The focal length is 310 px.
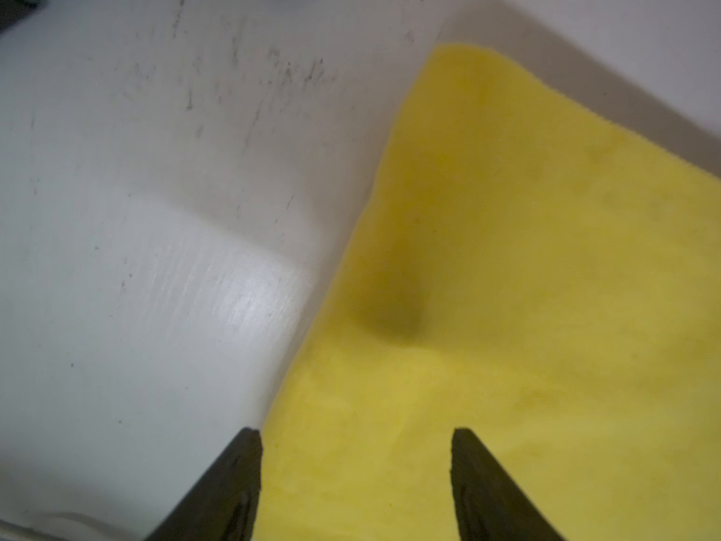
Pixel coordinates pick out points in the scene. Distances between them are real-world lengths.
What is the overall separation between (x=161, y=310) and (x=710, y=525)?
0.916 feet

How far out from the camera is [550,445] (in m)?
0.138

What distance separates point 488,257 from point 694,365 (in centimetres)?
8.7

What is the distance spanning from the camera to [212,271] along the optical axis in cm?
14.8

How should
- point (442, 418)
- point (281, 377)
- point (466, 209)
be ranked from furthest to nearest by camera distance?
point (281, 377) → point (442, 418) → point (466, 209)

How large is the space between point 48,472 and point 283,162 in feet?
0.708

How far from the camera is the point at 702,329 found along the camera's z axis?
11.9 cm

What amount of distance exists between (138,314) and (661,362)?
0.228 m

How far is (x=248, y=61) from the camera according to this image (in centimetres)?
12.4

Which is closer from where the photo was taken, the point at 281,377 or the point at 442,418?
the point at 442,418

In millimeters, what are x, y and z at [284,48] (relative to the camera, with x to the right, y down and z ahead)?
(-30, -83, 123)

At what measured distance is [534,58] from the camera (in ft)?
0.409

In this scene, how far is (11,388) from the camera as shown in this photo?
0.537ft

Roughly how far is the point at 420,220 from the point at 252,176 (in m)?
0.075

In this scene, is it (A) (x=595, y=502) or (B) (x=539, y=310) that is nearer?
(B) (x=539, y=310)

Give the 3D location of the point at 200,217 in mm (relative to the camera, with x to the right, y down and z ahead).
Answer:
(-72, -23, 141)

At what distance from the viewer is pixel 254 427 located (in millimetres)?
173

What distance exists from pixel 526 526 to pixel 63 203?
19.6cm

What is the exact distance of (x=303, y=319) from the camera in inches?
6.13

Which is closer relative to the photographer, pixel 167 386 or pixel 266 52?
pixel 266 52

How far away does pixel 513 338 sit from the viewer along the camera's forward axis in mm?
127

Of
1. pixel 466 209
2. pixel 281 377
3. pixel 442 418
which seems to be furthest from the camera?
pixel 281 377

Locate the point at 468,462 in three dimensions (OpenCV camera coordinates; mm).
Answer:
(28, 46, 82)
